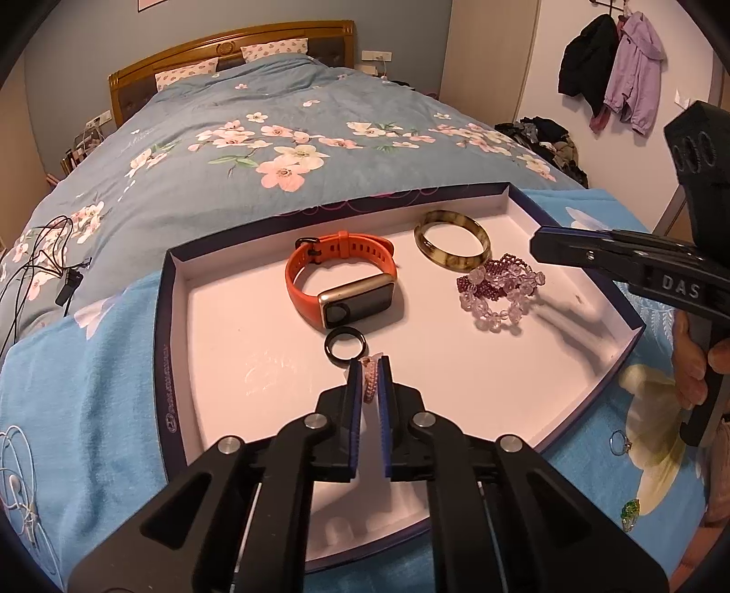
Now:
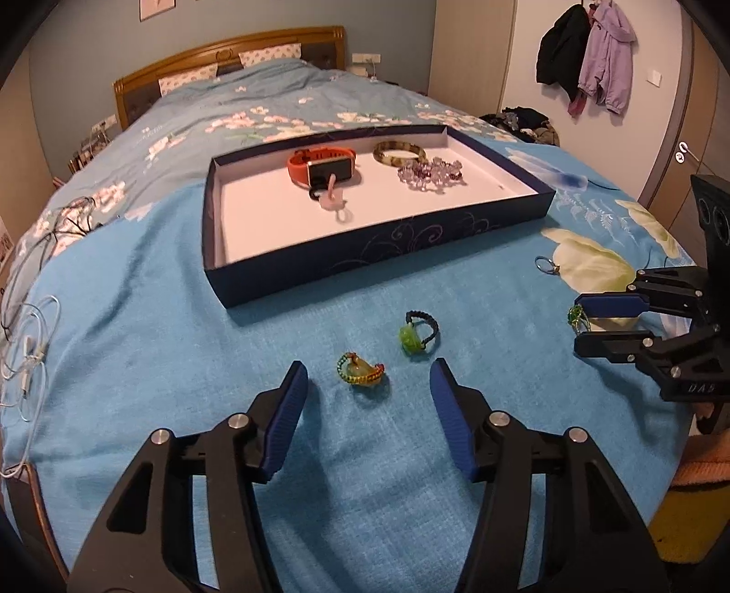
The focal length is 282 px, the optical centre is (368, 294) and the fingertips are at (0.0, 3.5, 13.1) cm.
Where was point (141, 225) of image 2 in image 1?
[90, 352]
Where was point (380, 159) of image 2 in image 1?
[427, 252]
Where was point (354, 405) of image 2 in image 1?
out of view
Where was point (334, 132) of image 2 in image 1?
[357, 195]
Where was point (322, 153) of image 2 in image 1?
[340, 244]
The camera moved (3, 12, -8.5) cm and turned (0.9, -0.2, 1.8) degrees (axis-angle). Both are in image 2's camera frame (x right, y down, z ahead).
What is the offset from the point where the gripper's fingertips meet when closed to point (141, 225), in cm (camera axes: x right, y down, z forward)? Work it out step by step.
Match in image 1: (90, 352)
Lens distortion: too large to triangulate
Estimated depth ≈ 20.2 cm
Right of the camera ≈ -22.3 cm
Down from the camera ≈ -6.7 cm
Offset = (right, down, depth) - fingertips = (-22.3, -6.7, 20.2) - (0.0, 3.5, 13.1) = (-22.3, -10.2, 7.1) cm
Would the fingertips close on that exact spot? no
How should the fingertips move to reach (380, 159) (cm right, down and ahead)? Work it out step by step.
Match in image 1: (427, 252)
Lens distortion: too large to triangulate
Estimated depth ≈ 28.3 cm
Right of the camera ≈ 1.3 cm
Down from the camera ≈ -14.7 cm
Offset = (right, down, depth) - fingertips = (1.3, -14.7, 28.3) - (0.0, 3.5, 13.1) = (1.3, -18.2, 15.2) cm
Would the fingertips close on that exact spot? no
